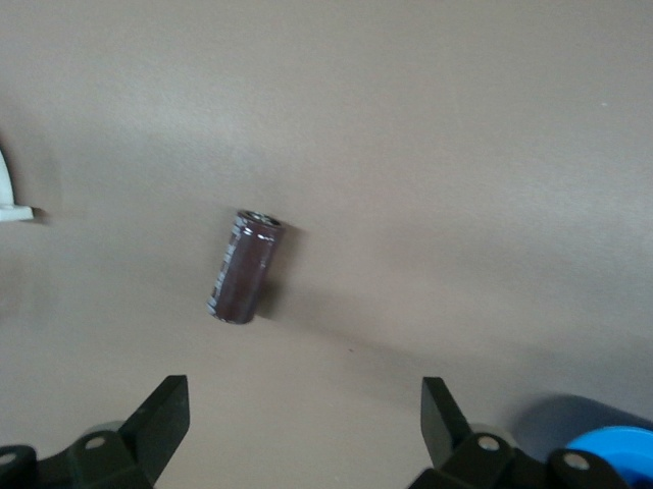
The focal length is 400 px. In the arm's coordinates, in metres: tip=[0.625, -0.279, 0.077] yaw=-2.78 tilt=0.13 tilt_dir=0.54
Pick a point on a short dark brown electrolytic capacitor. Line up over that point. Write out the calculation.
Short dark brown electrolytic capacitor: pixel (257, 233)
Going straight down, the gripper lands at: (330, 334)
Error right in the image ≈ -0.034 m
Error up in the image ≈ 0.064 m
Image right, in the arm's axes = (cos(yaw), sin(yaw)) = (cos(-2.78), sin(-2.78)) = (-0.935, -0.354)
Image up, in the arm's axes = (-sin(yaw), cos(yaw)) = (0.354, -0.935)
Move = error right × image right + error up × image up = -0.034 × (-0.935, -0.354) + 0.064 × (0.354, -0.935) = (0.054, -0.048) m
New position = tip + move = (0.625, -0.279) + (0.054, -0.048) = (0.679, -0.327) m
Length of the move = √(0.054² + (-0.048)²) = 0.072 m
Already lined up (within 0.02 m)? 0.072 ≥ 0.02, so no
